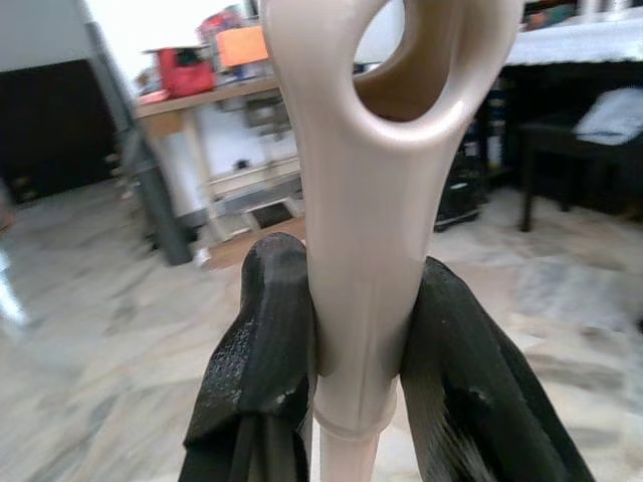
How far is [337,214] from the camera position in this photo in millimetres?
63

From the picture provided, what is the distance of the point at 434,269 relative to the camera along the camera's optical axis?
0.083m

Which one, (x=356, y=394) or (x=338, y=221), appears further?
(x=356, y=394)

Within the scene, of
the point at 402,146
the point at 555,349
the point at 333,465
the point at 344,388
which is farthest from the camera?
the point at 555,349

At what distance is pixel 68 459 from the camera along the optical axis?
1.005m

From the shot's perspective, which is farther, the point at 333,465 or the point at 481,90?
the point at 333,465

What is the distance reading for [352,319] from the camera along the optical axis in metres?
0.075

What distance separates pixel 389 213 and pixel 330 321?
0.026 metres

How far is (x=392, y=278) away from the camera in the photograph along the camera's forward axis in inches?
2.71

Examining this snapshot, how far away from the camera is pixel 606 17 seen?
1.229 m

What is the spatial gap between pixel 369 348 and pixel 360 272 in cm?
2.0

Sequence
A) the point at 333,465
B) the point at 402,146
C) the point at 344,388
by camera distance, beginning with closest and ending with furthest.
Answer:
the point at 402,146
the point at 344,388
the point at 333,465

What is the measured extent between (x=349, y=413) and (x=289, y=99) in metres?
0.073

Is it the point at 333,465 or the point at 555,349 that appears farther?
the point at 555,349

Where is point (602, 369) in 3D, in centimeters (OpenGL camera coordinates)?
(67.1, -31.8, -98.8)

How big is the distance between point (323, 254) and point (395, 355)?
0.101ft

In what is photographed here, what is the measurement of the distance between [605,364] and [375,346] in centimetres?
117.5

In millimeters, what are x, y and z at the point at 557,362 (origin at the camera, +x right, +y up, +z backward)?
(582, -312, -1024)

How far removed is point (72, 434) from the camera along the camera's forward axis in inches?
41.96

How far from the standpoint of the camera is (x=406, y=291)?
0.072 meters

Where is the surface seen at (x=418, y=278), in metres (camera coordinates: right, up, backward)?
(0.017, -0.007, -0.073)

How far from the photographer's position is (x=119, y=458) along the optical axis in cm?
98.4

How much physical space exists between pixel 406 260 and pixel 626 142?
1.403 metres
